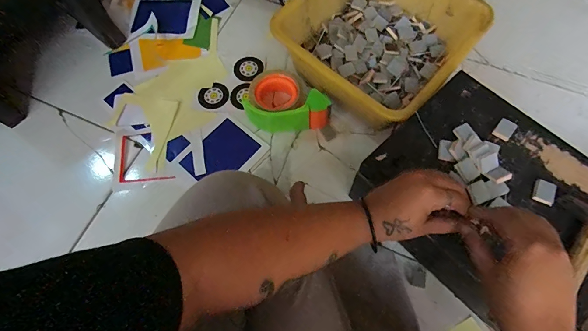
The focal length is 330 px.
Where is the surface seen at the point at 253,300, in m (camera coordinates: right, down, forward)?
(-0.033, 0.110, 0.269)

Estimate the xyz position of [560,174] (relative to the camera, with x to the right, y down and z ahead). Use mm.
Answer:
(322, 11, 397)

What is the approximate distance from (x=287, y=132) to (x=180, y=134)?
0.642 ft

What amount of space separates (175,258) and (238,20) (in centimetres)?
59.8

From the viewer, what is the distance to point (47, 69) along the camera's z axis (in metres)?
0.674

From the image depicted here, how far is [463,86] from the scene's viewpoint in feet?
1.468

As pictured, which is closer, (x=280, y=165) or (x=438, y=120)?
(x=438, y=120)

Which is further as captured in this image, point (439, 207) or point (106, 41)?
point (106, 41)

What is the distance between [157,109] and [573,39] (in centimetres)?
81.8

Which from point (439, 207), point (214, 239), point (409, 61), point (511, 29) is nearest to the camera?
point (214, 239)

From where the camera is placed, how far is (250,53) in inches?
26.71

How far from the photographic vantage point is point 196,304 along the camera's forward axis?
0.232m

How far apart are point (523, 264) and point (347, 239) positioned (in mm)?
144

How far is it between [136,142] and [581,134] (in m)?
0.762

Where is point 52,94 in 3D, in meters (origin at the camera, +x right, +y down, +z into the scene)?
(-0.517, -0.151, 0.702)

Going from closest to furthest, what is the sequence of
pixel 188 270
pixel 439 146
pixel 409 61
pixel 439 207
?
1. pixel 188 270
2. pixel 439 207
3. pixel 439 146
4. pixel 409 61

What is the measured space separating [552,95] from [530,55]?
103 millimetres

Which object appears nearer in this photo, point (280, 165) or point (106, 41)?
point (280, 165)

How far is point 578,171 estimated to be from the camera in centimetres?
39.7

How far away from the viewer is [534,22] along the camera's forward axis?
66.1 centimetres

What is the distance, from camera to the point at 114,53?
670 millimetres

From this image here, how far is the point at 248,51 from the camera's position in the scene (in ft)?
2.231

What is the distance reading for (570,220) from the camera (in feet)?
1.207
